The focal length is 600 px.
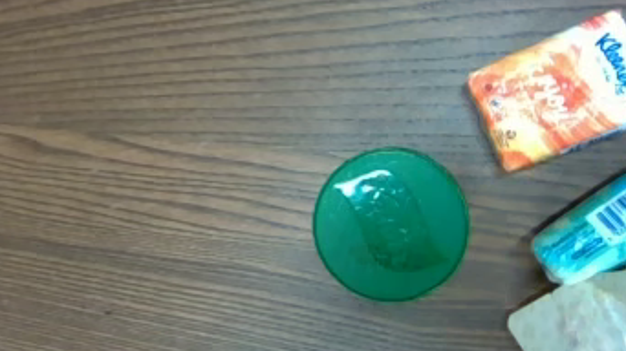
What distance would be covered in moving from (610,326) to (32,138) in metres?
0.348

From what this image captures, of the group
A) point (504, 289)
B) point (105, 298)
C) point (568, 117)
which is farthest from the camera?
point (105, 298)

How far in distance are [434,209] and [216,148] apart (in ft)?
0.505

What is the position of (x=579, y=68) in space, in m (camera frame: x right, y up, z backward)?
(0.125, 0.050, -0.290)

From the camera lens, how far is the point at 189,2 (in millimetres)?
356

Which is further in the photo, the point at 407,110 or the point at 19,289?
the point at 19,289

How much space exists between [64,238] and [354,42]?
8.68 inches

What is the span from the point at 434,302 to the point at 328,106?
0.124 meters

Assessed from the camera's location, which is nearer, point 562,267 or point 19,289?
point 562,267

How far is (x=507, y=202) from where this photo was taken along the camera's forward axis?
0.323 meters

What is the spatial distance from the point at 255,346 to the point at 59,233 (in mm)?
148

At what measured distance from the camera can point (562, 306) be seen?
0.951 feet

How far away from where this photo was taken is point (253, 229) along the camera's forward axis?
0.350m

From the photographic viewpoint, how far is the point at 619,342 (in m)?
0.273

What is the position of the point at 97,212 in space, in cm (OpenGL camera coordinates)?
(-13.8, -2.4, -36.9)

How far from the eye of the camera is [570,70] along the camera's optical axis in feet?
0.955

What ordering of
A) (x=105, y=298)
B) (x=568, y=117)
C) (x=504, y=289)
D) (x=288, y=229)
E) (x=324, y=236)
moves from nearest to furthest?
(x=324, y=236), (x=568, y=117), (x=504, y=289), (x=288, y=229), (x=105, y=298)

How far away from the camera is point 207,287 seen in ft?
1.167

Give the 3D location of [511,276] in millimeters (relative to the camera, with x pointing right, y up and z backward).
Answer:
(105, -54, -323)

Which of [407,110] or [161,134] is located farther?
[161,134]

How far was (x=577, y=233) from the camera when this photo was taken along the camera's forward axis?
0.272 meters

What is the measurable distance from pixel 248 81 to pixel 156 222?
103 mm

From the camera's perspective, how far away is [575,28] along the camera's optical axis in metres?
0.291
